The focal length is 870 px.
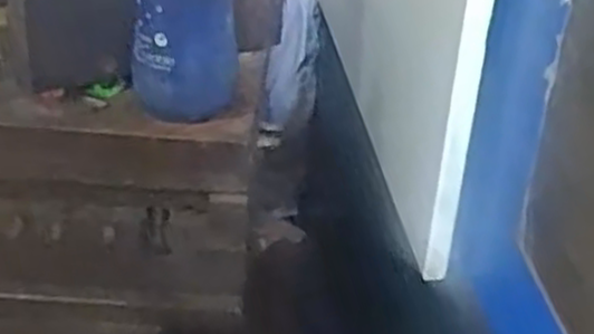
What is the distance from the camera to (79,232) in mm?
882

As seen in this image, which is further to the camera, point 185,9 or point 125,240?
point 125,240

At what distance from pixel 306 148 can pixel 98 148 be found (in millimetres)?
1046

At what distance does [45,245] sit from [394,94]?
1.365 feet

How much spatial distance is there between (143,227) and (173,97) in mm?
134

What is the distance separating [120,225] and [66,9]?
21.4 cm

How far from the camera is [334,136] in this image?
71.51 inches

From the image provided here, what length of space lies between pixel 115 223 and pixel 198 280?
107 millimetres

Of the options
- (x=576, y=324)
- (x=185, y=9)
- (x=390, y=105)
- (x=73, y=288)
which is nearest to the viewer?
(x=576, y=324)

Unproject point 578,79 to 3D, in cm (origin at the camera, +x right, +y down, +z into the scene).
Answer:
(18.4, -5.7, 55.6)

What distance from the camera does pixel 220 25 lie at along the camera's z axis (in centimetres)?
74.1

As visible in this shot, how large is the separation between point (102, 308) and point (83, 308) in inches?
0.74

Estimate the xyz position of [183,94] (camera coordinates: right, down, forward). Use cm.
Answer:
(-10.6, -6.9, 83.0)

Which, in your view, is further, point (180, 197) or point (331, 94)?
point (331, 94)

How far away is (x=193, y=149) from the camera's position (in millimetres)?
804

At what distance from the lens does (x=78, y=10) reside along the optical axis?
32.76 inches

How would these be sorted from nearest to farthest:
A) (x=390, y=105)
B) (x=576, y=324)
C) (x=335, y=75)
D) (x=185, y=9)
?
(x=576, y=324) → (x=185, y=9) → (x=390, y=105) → (x=335, y=75)

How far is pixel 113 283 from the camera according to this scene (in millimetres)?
916

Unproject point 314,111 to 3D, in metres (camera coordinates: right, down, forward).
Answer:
(0.036, -0.114, 1.776)

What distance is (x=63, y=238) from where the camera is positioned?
886 millimetres

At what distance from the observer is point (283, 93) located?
56.55 inches

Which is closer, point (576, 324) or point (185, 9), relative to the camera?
point (576, 324)

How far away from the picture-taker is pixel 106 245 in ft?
2.902
